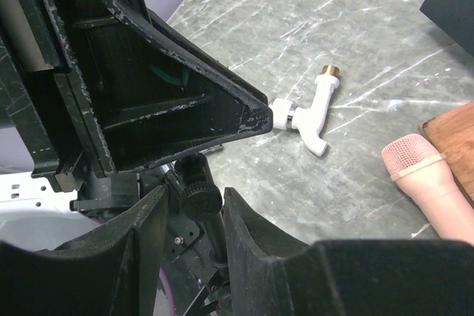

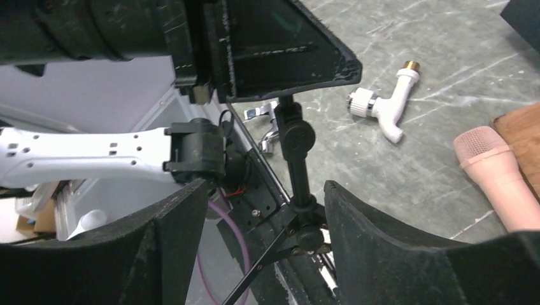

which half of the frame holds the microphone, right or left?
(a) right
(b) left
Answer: (a) right
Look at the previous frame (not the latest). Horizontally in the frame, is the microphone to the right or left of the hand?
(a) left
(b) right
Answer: (b) right
